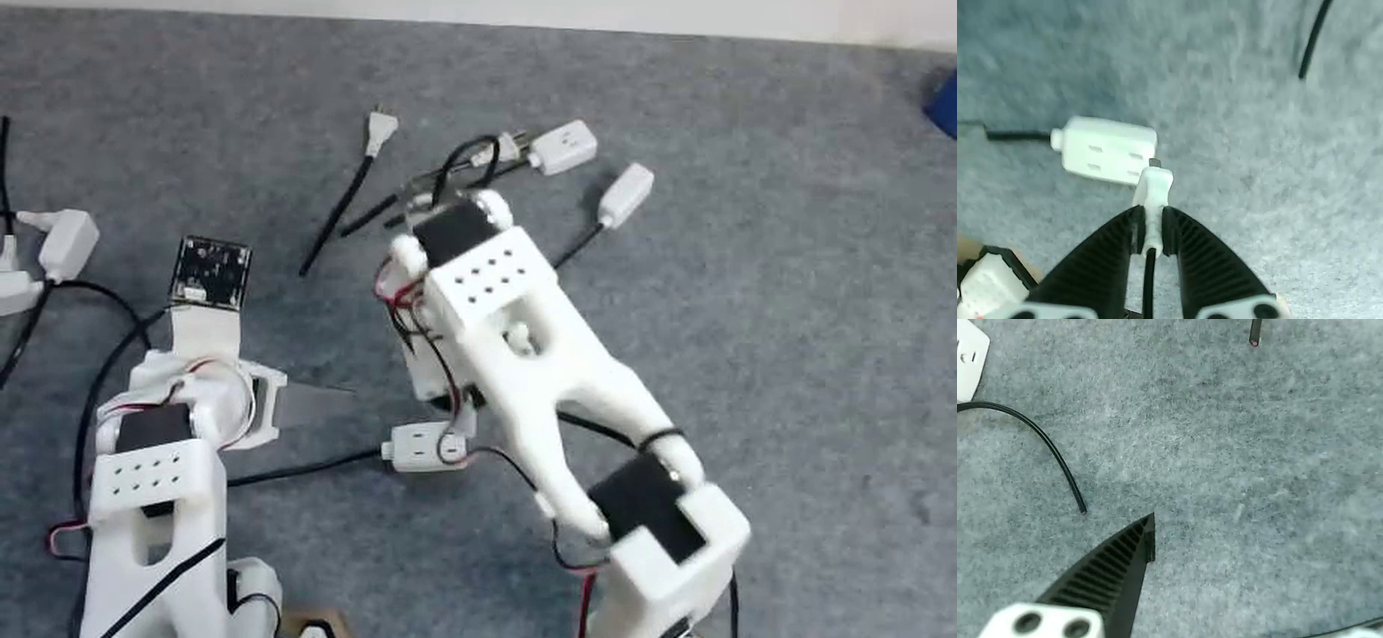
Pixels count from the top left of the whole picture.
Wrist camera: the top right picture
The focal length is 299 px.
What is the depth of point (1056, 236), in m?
0.22
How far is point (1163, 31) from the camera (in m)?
0.14
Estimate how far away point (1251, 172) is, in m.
0.19
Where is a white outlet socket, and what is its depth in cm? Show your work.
Location: (1104, 150)
Endpoints: (1051, 139), (1149, 158)
Span in pixels = √((1149 - 1051)² + (158 - 139)²) = 100 px
Physical span ≈ 5.5 cm
Distance = focal length · physical span / span in pixels = 299 · 5.5 / 100 = 16.4 cm
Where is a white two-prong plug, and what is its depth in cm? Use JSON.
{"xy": [1153, 189], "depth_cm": 13.9}
